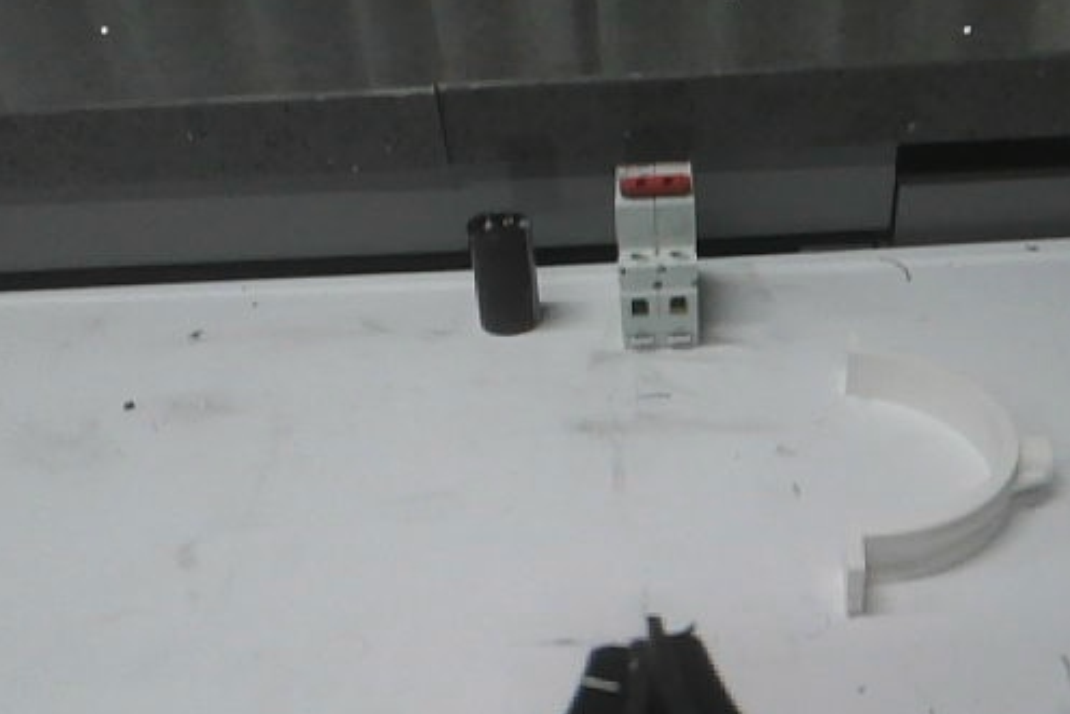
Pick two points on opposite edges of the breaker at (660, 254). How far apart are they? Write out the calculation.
Physical span ≈ 3.5 cm
Edge pixels: (617, 257), (694, 253)
Apparent span = √((694 - 617)² + (257 - 253)²) = 77 px
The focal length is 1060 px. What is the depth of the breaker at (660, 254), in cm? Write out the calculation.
Distance = focal length × physical span / apparent span = 1060 × 3.5 / 77 = 48.2 cm
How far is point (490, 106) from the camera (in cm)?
51.9
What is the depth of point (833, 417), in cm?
44.1
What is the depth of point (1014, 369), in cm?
46.3
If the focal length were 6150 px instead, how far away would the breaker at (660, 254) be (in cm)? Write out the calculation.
Distance = focal length × physical span / apparent span = 6150 × 3.5 / 77 = 279.5 cm
